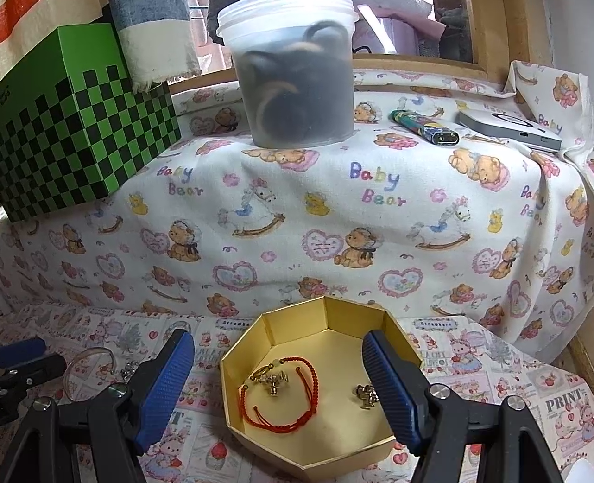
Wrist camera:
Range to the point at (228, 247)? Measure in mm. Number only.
208

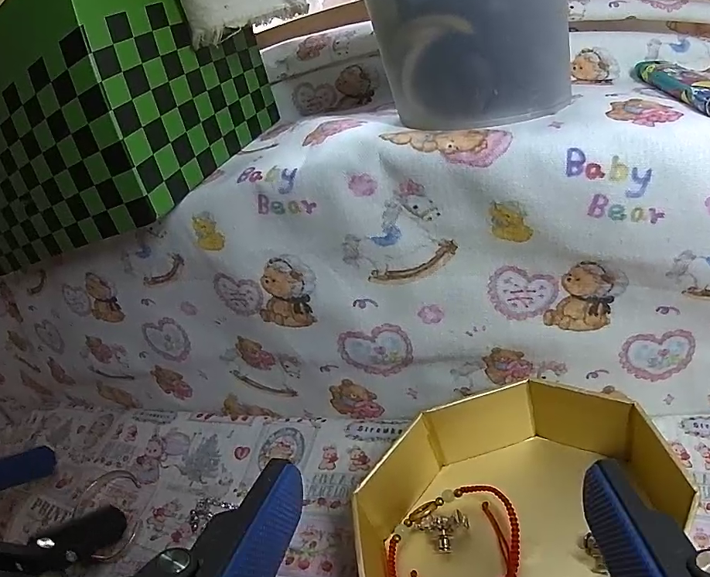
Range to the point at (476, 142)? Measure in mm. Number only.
158

